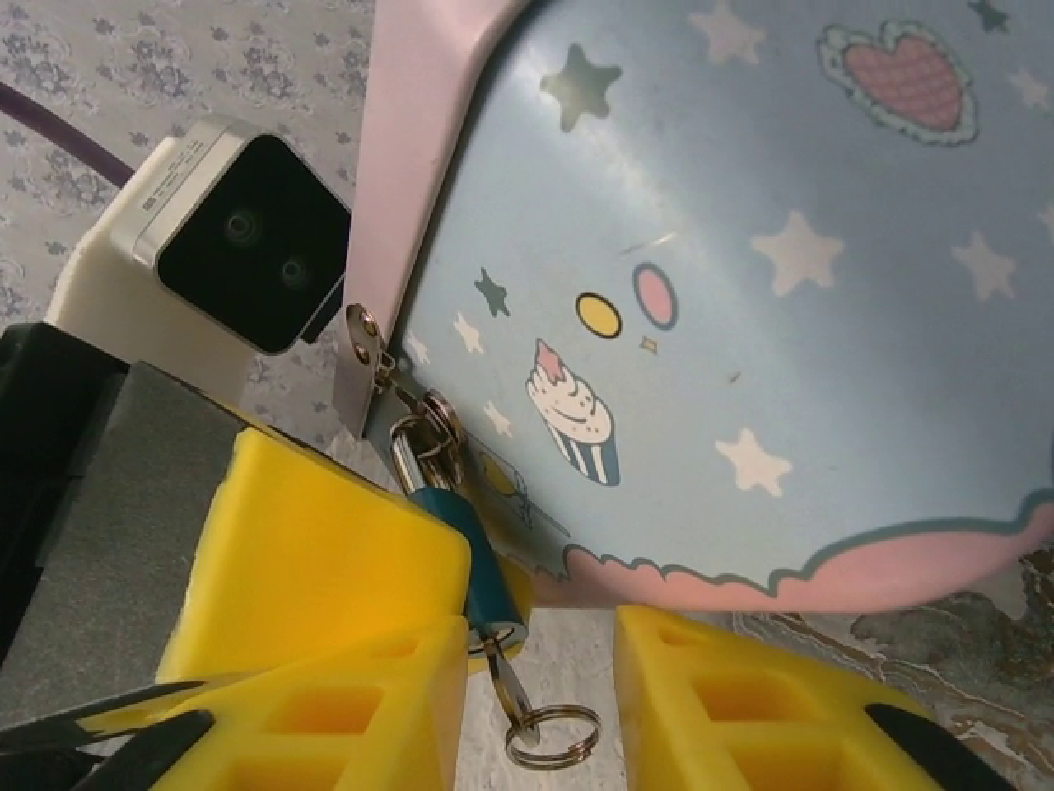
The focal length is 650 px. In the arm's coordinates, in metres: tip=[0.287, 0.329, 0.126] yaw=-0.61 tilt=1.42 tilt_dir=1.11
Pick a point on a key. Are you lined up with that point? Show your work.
Key: pixel (503, 669)
Spot straight below the gripper: (536, 639)
Gap right in the image ≈ -0.015 m
Gap up in the image ≈ 0.004 m
Image right, in the arm's axes = (cos(yaw), sin(yaw)) = (cos(-0.61), sin(-0.61)) = (0.820, -0.573)
Image up, in the arm's axes = (-sin(yaw), cos(yaw)) = (0.573, 0.820)
Move = gap right × image right + gap up × image up = -0.015 × (0.820, -0.573) + 0.004 × (0.573, 0.820) = (-0.010, 0.012) m
Goal = tip + move = (0.287, 0.329) + (-0.010, 0.012) = (0.277, 0.341) m
Distance to move = √((-0.010)² + 0.012²) = 0.016 m
Lined up (within 0.02 m)? 0.016 < 0.02, so yes
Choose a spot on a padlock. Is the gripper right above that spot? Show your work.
Padlock: pixel (485, 569)
Spot straight below the gripper: (536, 639)
Gap right in the image ≈ -0.003 m
Gap up in the image ≈ 0.010 m
Image right, in the arm's axes = (cos(yaw), sin(yaw)) = (cos(-0.61), sin(-0.61)) = (0.820, -0.573)
Image up, in the arm's axes = (-sin(yaw), cos(yaw)) = (0.573, 0.820)
Move = gap right × image right + gap up × image up = -0.003 × (0.820, -0.573) + 0.010 × (0.573, 0.820) = (0.003, 0.010) m
Goal = tip + move = (0.287, 0.329) + (0.003, 0.010) = (0.290, 0.339) m
Distance to move = √(0.003² + 0.010²) = 0.010 m
Lined up (within 0.02 m)? 0.010 < 0.02, so yes
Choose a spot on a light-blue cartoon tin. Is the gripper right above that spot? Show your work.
Light-blue cartoon tin: pixel (741, 248)
Spot straight below the gripper: (536, 639)
Gap right in the image ≈ 0.056 m
Gap up in the image ≈ -0.007 m, ignoring height (the point only appears above the landing spot because of the viewpoint)
Image right, in the arm's axes = (cos(yaw), sin(yaw)) = (cos(-0.61), sin(-0.61)) = (0.820, -0.573)
Image up, in the arm's axes = (-sin(yaw), cos(yaw)) = (0.573, 0.820)
Move = gap right × image right + gap up × image up = 0.056 × (0.820, -0.573) + (-0.007) × (0.573, 0.820) = (0.042, -0.038) m
Goal = tip + move = (0.287, 0.329) + (0.042, -0.038) = (0.329, 0.291) m
Distance to move = √(0.042² + (-0.038)²) = 0.057 m
Lined up (within 0.02 m)? 0.057 ≥ 0.02, so no
